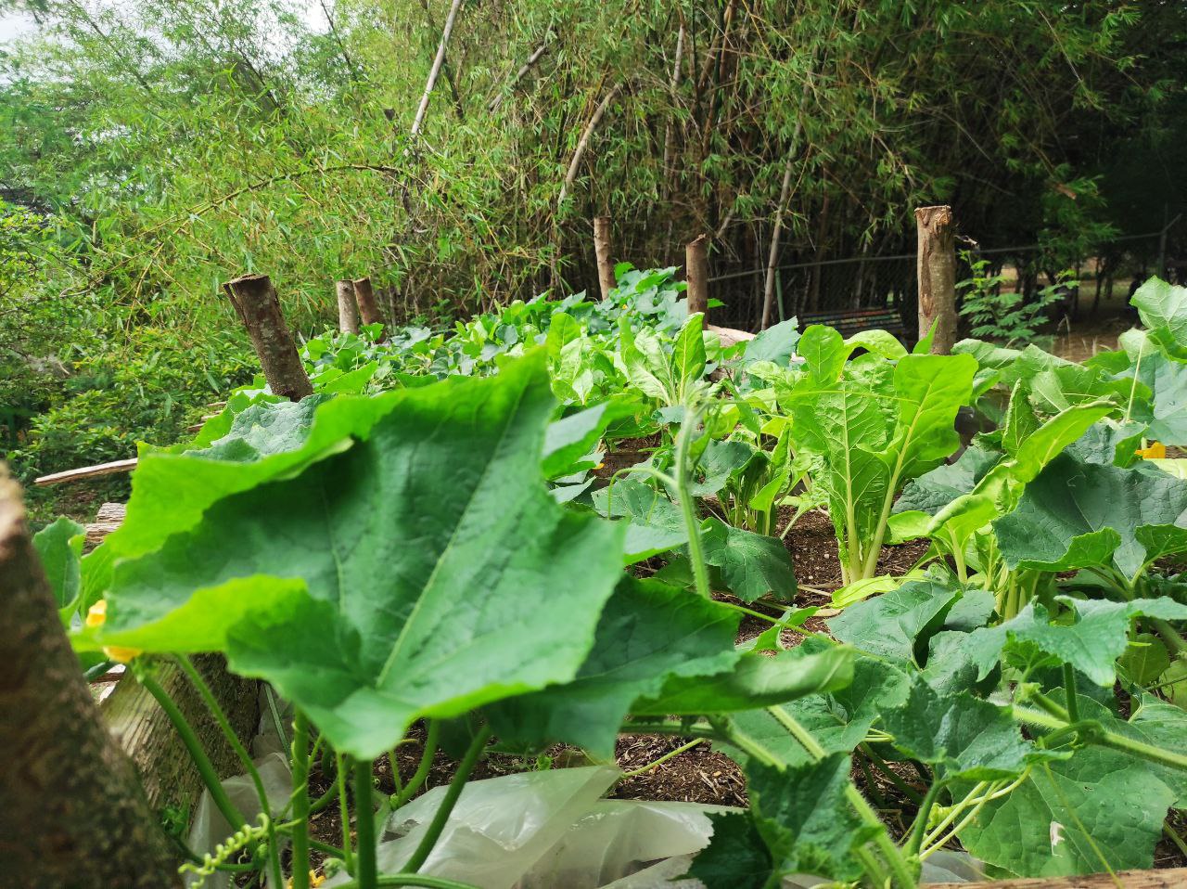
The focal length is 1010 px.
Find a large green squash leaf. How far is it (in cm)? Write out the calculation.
Pixel: (387, 567)
Edge pixels: (106, 627), (615, 528)
Apparent size = √((615 − 106)² + (627 − 528)²) = 519 px
Real size ≈ 22.0 cm
Distance from the camera = focal length × real size / apparent size = 1010 × 22.0 / 519 = 42.8 cm
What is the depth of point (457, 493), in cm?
44.1
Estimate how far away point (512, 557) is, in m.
0.426
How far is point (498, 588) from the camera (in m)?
0.423
